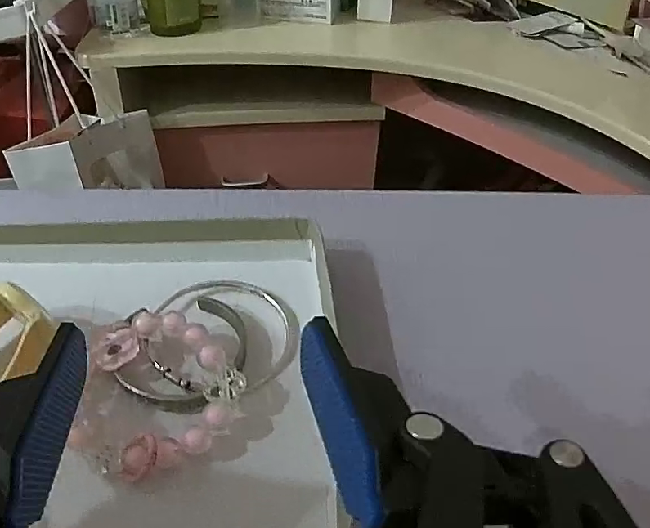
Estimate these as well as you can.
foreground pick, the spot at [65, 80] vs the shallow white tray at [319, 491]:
The shallow white tray at [319, 491]
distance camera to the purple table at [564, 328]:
26.7 centimeters
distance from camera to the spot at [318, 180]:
72.9 centimeters
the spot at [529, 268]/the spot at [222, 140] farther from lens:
The spot at [222, 140]
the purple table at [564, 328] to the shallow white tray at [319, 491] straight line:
16.4 centimeters
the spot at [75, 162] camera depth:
53.3 centimeters
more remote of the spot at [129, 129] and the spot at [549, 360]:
The spot at [129, 129]
